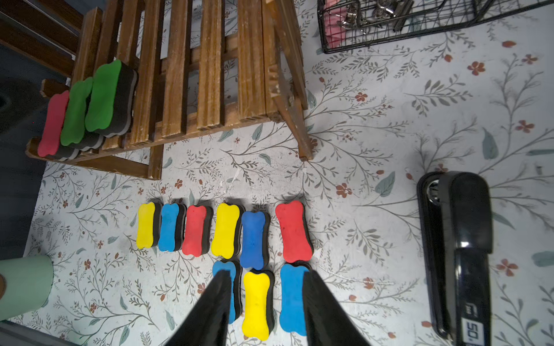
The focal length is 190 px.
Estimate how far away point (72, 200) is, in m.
0.459
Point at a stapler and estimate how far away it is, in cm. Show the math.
Location: (459, 248)
Edge pixels: (425, 262), (487, 256)
Apparent size = √((487 - 425)² + (262 - 256)²) = 62 px
Actual size ≈ 5.7 cm
Distance from the camera = focal length × actual size / apparent size = 190 × 5.7 / 62 = 17.5 cm
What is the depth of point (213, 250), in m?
0.288
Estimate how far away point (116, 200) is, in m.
0.409
